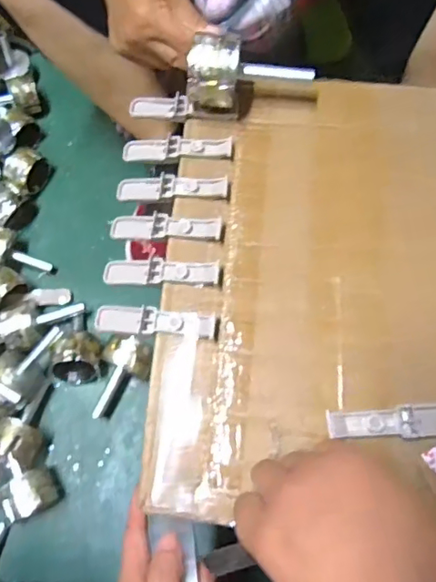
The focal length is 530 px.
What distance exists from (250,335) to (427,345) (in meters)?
0.129

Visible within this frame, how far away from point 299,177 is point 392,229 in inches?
3.41

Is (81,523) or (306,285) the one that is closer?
(306,285)

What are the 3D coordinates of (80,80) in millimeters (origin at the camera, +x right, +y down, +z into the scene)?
(-161, -247, 590)

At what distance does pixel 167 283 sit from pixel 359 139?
0.212 metres

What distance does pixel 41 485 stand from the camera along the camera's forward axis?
0.630m

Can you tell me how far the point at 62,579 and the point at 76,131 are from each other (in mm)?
612

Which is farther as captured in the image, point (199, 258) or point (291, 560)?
point (199, 258)

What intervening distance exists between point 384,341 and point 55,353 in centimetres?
40.2

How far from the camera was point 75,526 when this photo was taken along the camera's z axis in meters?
0.669

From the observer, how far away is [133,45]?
452 millimetres

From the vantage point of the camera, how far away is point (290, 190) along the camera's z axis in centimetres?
45.7

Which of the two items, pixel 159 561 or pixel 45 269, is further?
pixel 45 269

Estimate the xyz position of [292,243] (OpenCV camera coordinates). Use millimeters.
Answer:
(60, -40, 443)

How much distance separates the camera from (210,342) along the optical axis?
415 millimetres

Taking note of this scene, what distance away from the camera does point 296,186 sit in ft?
1.502

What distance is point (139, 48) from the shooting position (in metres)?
0.452

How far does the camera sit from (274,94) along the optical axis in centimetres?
48.4

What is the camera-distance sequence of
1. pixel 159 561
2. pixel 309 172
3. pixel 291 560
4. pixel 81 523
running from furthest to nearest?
pixel 81 523 > pixel 309 172 > pixel 159 561 > pixel 291 560

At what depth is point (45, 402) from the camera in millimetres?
698

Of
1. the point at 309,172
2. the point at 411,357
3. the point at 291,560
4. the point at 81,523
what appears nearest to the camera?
the point at 291,560

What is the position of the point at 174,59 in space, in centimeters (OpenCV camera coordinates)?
(-3.8, -20.6, 45.1)

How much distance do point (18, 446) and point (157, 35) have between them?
48.0 cm
